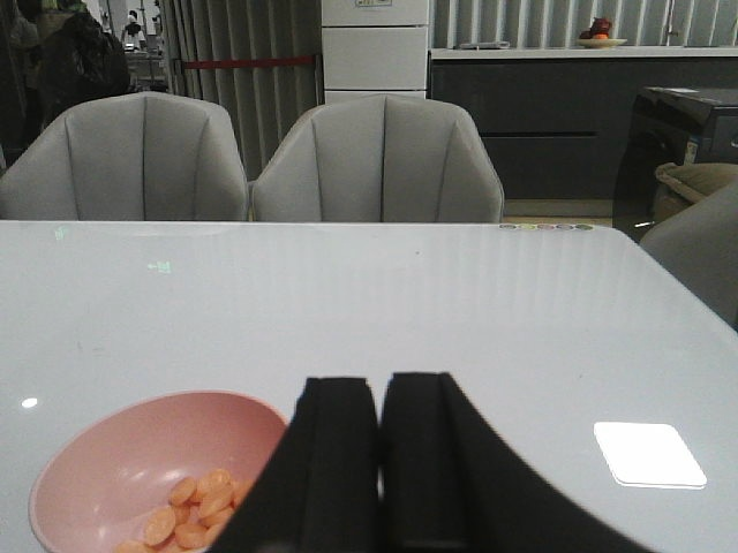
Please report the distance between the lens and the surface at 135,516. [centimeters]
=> 33.7
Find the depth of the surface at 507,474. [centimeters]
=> 7.9
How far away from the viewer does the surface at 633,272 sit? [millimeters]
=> 697
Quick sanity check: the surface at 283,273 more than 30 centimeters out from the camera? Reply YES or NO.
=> YES
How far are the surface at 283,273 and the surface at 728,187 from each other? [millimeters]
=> 585
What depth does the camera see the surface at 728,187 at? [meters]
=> 0.743
